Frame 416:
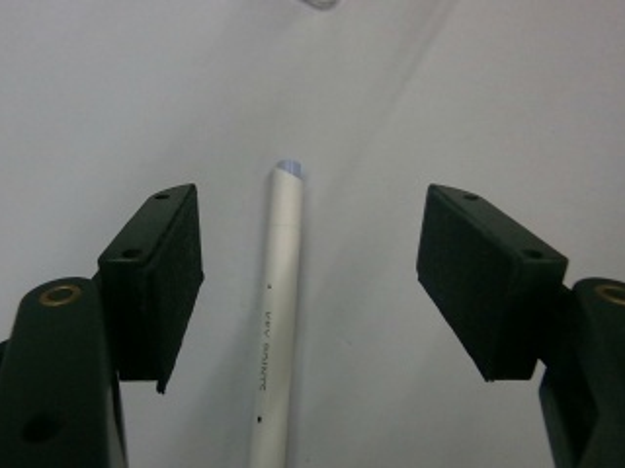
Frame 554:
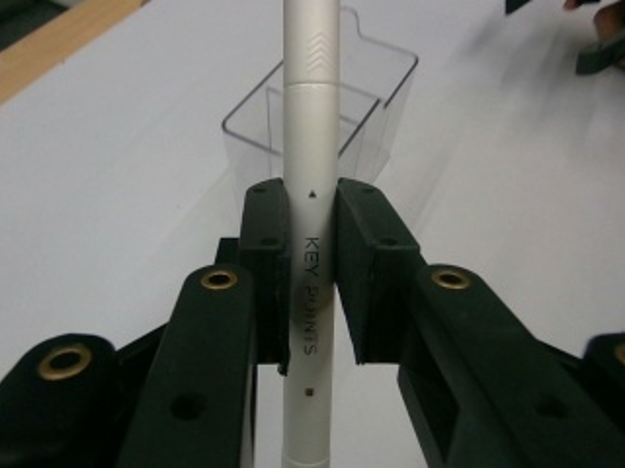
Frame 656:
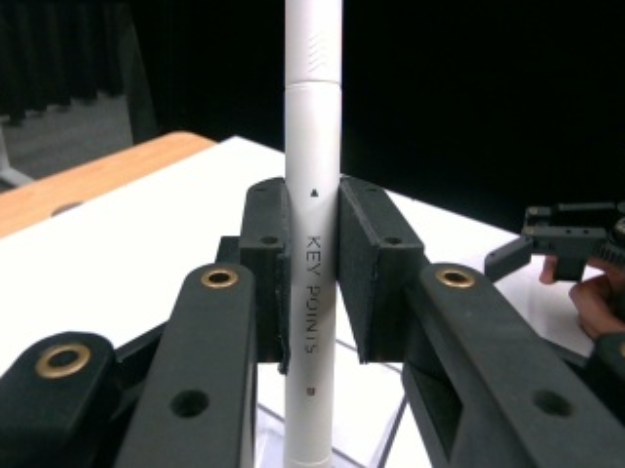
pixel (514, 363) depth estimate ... 5.9 cm
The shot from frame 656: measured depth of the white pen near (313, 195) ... 10.8 cm
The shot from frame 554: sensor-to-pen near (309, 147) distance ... 10.4 cm
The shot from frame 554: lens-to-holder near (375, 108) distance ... 22.3 cm
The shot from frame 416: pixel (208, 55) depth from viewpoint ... 19.5 cm
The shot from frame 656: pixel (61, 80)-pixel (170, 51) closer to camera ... pixel (170, 51)
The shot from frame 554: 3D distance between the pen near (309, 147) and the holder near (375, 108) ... 13.1 cm
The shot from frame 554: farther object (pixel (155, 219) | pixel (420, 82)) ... pixel (420, 82)
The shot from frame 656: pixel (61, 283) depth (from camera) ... 29.9 cm
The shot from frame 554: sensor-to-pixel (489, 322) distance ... 6.7 cm
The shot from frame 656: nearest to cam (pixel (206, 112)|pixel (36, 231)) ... pixel (36, 231)
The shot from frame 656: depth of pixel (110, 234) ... 35.8 cm
